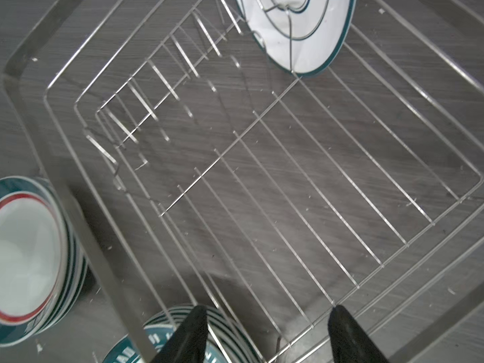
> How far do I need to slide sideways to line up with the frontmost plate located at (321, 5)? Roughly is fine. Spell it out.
Right four centimetres.
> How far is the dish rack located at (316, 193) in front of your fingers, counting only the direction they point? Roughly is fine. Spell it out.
Seventeen centimetres.
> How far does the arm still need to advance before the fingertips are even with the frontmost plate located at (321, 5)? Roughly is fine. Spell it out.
Seventeen centimetres.
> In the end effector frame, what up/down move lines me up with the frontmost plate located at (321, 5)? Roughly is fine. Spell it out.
Up thirteen centimetres.
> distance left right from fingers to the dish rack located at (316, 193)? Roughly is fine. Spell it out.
Right six centimetres.
